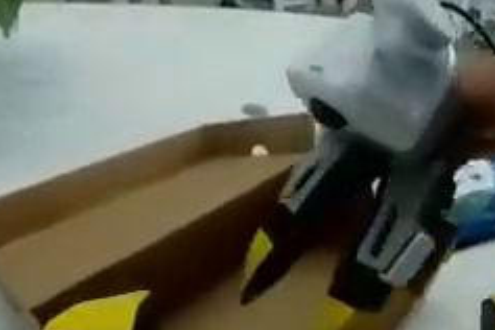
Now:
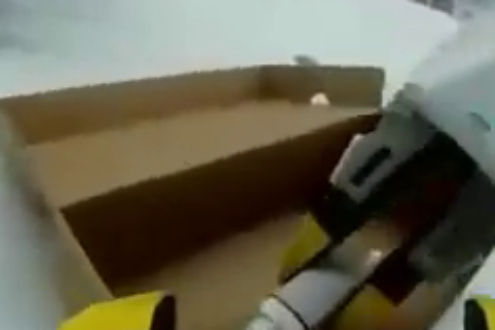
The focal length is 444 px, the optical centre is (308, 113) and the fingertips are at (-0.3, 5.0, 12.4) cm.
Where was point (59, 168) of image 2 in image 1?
[23, 266]
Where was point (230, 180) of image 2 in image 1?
[188, 245]
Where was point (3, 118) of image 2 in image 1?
out of view
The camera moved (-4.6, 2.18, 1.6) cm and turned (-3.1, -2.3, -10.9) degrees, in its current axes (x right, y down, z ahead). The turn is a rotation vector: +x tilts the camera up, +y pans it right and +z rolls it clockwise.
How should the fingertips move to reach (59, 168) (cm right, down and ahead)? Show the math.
In image 1: (23, 266)
Lens distortion: too large to triangulate
Depth ~ 24.7 cm
Right of the camera ~ -15.7 cm
Down from the camera ~ 3.5 cm
Offset = (right, down, depth) - fingertips = (-15.7, 3.5, 24.7) - (-0.3, 5.0, 12.4) = (-15.4, -1.5, 12.3) cm
If I closed now, would that point be between the fingertips? no
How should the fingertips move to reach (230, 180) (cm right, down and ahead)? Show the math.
In image 1: (188, 245)
Lens distortion: too large to triangulate
Depth ~ 28.0 cm
Right of the camera = (x - centre x) * depth / focal length = (230 - 308) * 28.0 / 444 = -4.9 cm
Down from the camera = (y - centre y) * depth / focal length = (180 - 113) * 28.0 / 444 = 4.2 cm
Offset = (right, down, depth) - fingertips = (-4.9, 4.2, 28.0) - (-0.3, 5.0, 12.4) = (-4.6, -0.8, 15.6) cm
If I closed now, would that point be between the fingertips? no
